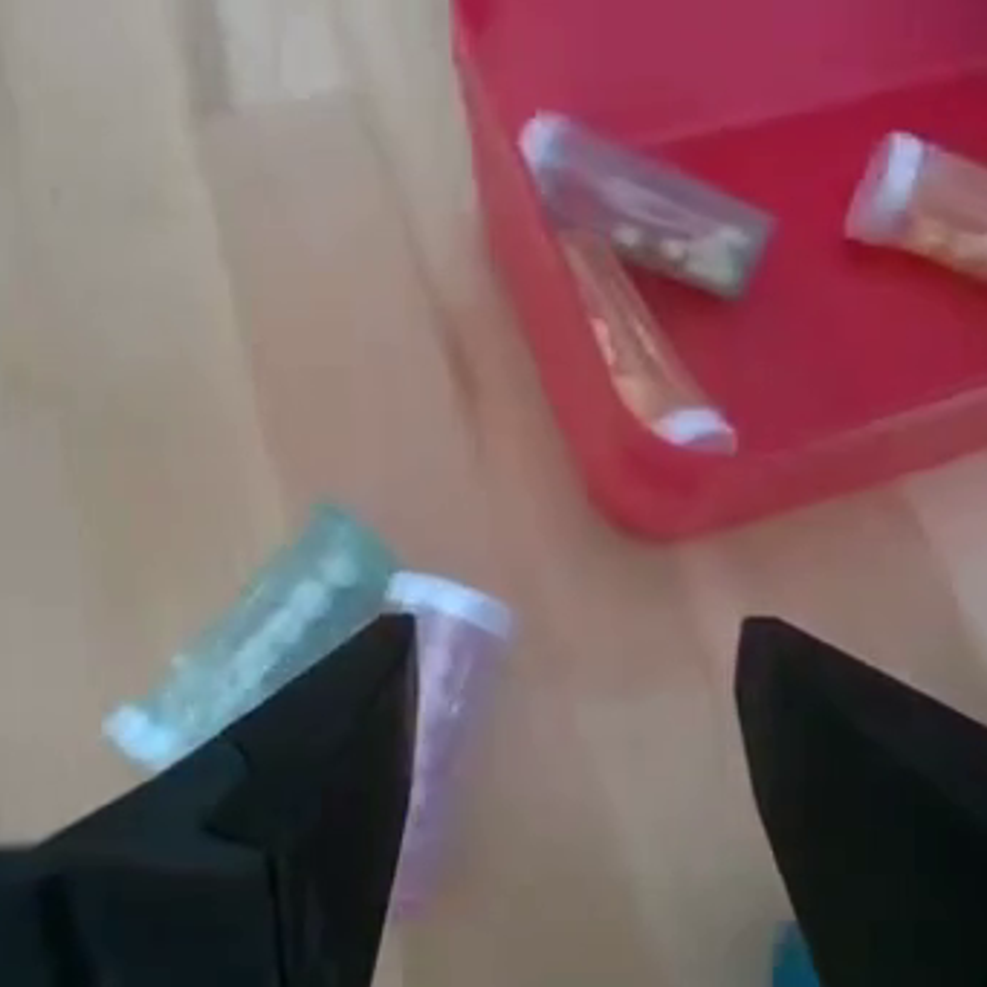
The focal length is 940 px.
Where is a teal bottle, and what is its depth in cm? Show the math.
Location: (250, 638)
Edge pixels: (142, 765), (375, 535)
Apparent size = sqrt((375 - 142)^2 + (765 - 535)^2) = 327 px
Real size: about 6.5 cm
Distance from the camera = focal length * real size / apparent size = 940 * 6.5 / 327 = 18.7 cm
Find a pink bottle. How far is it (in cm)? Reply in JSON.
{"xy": [441, 722], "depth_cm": 18.4}
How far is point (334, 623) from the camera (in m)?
0.19
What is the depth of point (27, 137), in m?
0.25
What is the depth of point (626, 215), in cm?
22.8
